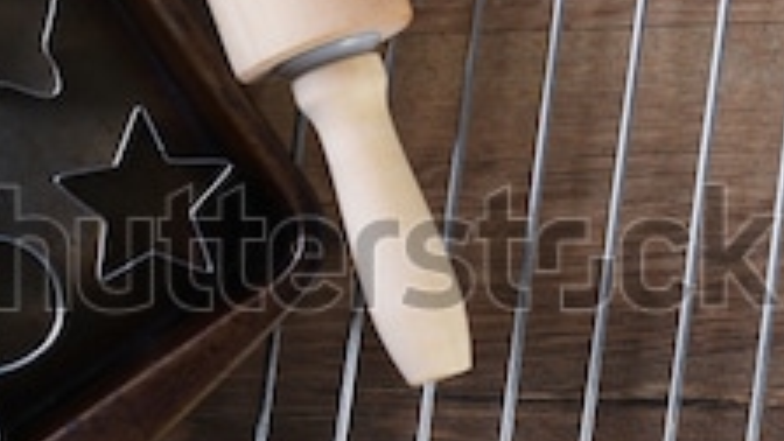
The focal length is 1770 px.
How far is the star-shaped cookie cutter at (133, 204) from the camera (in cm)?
63.9
